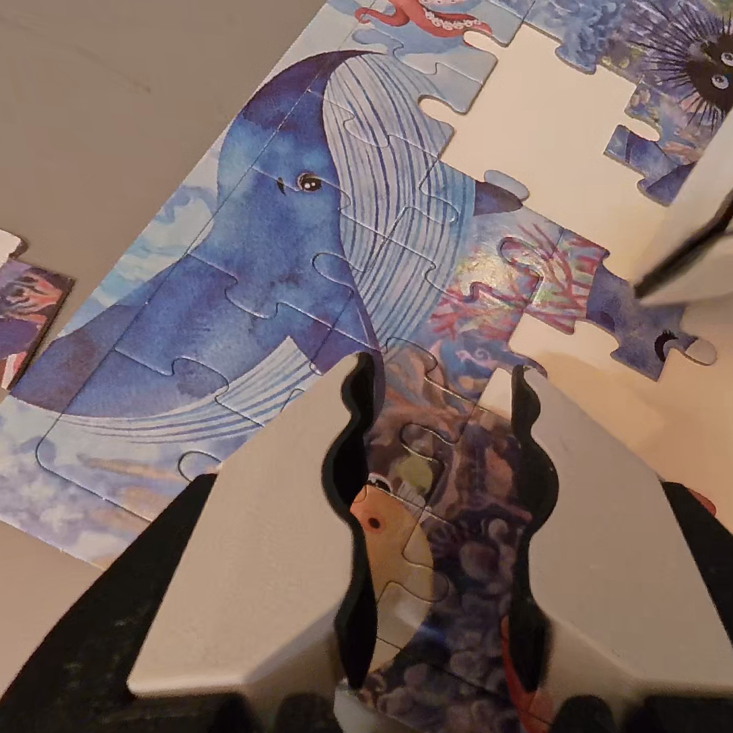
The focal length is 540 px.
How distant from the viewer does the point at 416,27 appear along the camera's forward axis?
202mm

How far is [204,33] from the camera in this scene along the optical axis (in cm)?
19.9

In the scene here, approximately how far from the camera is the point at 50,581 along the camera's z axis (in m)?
0.140

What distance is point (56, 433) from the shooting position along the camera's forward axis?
153 millimetres

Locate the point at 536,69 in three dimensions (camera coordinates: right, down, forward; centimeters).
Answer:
(6.4, -10.4, 19.7)

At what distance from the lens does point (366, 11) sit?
20.4 cm

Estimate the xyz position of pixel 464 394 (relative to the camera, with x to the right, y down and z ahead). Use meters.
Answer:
(0.031, 0.009, 0.155)

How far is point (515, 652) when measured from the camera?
0.117 meters

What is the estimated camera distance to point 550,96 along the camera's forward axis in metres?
0.193

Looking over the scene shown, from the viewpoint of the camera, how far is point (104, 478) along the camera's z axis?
0.148 m

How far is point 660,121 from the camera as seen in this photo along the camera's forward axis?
7.46 inches

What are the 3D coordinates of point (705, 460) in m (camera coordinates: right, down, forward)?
(0.104, 0.029, 0.147)
